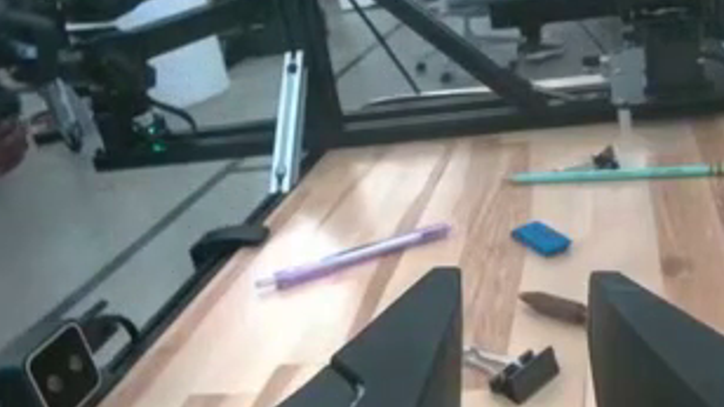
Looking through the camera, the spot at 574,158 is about 65 centimetres away.
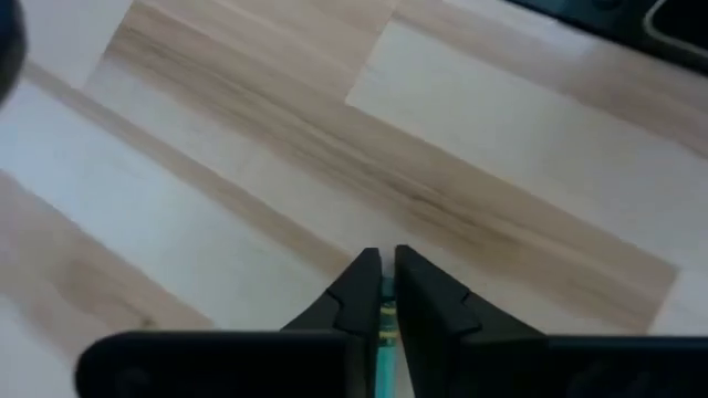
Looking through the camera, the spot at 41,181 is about 14 centimetres away.
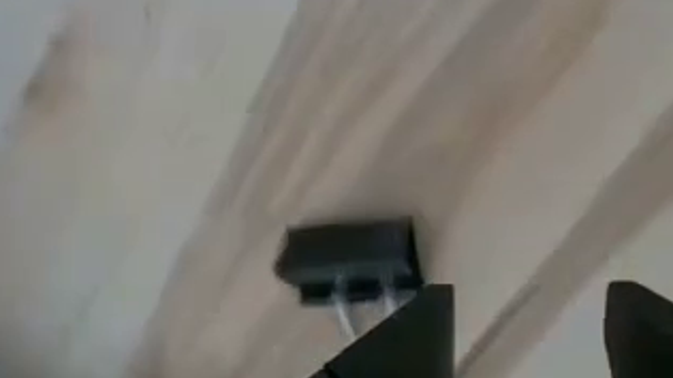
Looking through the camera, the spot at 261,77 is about 18 centimetres away.
